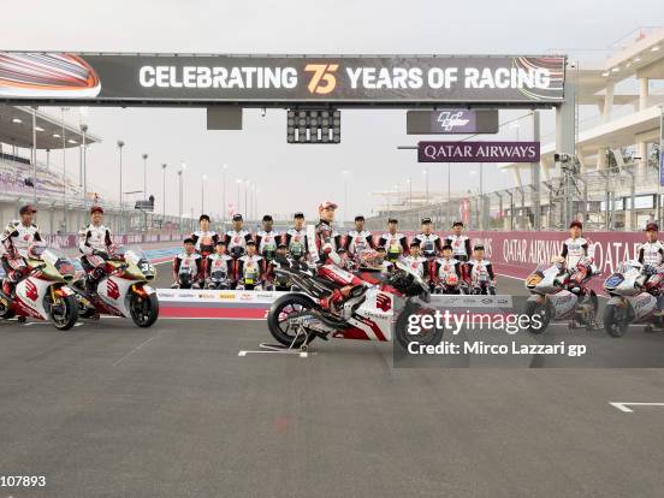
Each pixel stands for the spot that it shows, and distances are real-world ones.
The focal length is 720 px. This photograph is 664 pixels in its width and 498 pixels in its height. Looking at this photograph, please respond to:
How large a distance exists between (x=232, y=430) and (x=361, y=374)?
8.57 ft

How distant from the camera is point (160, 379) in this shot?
7.52 m

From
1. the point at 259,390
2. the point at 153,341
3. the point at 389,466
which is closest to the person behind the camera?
the point at 389,466

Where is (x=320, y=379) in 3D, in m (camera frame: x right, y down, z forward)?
(-0.12, 1.38, 7.62)

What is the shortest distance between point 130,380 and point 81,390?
1.95 ft

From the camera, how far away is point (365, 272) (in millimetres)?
9331

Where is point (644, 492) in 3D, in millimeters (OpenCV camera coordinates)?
(1826, 1425, 4219)

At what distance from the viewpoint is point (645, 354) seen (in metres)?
9.32

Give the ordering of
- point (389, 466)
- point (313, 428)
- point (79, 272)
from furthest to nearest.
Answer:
point (79, 272) → point (313, 428) → point (389, 466)

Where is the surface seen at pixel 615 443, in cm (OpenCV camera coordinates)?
(206, 141, 524)

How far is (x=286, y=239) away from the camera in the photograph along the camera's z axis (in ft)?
51.4

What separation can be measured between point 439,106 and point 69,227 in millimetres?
39399

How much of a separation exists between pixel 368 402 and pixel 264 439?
1.51m

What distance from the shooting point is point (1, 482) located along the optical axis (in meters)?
4.32

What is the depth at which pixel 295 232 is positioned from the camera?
51.2 ft

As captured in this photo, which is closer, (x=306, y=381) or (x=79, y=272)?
(x=306, y=381)

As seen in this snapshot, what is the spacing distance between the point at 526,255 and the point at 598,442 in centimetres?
1977

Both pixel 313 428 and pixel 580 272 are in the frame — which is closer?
pixel 313 428

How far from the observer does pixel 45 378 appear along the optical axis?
7539mm

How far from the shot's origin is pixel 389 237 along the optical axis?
54.0 feet

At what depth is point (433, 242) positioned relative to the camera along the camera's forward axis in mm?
16391

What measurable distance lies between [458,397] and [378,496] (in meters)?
2.77

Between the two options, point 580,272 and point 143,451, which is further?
point 580,272
